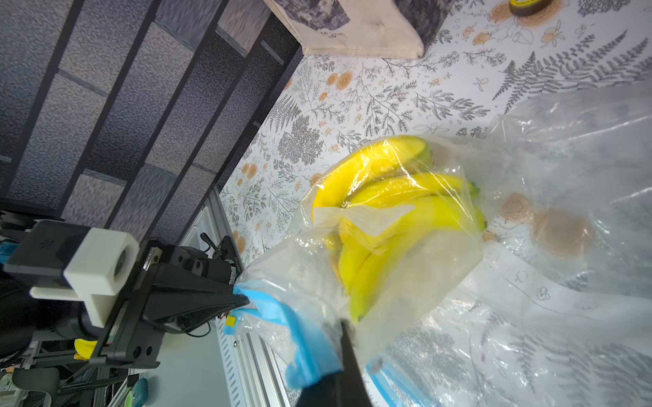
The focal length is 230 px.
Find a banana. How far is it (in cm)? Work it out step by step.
Location: (381, 157)
Edges: (315, 195), (423, 140)
Apparent size = √((423 - 315)² + (195 - 140)²) = 121 px
True size ≈ 13.3 cm
Depth = focal length · true size / apparent size = 230 · 13.3 / 121 = 25.3 cm
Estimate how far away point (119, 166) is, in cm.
55.3
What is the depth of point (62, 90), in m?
0.445
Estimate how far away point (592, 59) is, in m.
0.231
